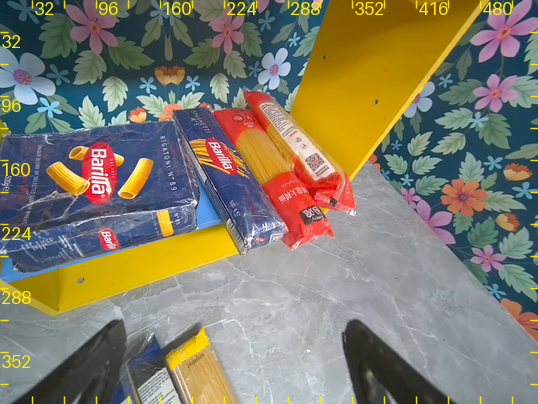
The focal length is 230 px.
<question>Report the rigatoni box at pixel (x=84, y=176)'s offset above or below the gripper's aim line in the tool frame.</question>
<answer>0.002 metres up relative to the gripper axis.</answer>
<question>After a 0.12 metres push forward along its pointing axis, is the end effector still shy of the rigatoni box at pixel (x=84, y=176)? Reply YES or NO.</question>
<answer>YES</answer>
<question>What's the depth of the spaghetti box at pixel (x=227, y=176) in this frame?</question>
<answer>Somewhere near 0.311 metres.</answer>
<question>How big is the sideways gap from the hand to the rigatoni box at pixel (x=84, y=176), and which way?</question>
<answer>Something like 0.166 metres to the left.</answer>
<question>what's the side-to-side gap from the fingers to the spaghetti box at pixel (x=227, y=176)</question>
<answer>About 0.010 metres to the left, I think.</answer>
